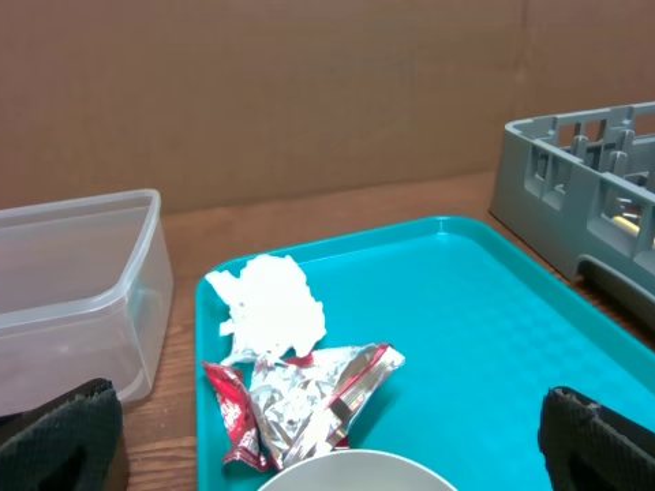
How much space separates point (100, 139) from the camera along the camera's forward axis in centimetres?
56.3

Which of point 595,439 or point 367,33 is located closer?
point 595,439

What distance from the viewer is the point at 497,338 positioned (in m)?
0.342

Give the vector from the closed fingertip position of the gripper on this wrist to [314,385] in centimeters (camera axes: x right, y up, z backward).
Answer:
(-0.8, -5.4, -18.4)

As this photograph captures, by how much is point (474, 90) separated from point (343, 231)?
0.266 metres

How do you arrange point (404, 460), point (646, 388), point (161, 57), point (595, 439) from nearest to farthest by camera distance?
point (595, 439), point (404, 460), point (646, 388), point (161, 57)

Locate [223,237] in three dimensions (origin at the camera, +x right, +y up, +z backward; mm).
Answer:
(-125, 9, -534)

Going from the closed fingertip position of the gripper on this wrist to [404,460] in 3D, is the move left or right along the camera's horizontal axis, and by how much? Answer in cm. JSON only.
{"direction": "right", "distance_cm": 3.6}

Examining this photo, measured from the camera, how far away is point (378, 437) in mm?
277

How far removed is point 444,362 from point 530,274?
0.133 m

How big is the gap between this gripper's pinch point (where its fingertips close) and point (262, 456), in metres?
0.189

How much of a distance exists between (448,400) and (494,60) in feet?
1.513

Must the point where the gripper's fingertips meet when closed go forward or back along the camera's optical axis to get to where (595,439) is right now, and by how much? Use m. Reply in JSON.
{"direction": "back", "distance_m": 0.019}

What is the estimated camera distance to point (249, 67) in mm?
542

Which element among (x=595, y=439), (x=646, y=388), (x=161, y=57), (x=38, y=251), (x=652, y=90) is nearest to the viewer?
(x=595, y=439)

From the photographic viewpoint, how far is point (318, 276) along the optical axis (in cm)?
44.0

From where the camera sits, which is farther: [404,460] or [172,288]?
[172,288]

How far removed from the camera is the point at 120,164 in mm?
580

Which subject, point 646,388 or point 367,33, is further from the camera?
point 367,33

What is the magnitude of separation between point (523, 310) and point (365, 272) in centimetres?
14.8

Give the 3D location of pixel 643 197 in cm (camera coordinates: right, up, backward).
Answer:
(22.6, 3.5, -31.1)

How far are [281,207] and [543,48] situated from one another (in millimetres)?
402

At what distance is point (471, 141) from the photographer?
618 mm

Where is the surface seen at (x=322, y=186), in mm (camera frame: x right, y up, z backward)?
(-7, 83, -624)

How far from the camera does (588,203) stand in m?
0.367

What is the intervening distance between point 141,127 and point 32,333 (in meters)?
0.365

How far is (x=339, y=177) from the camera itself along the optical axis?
2.040 feet
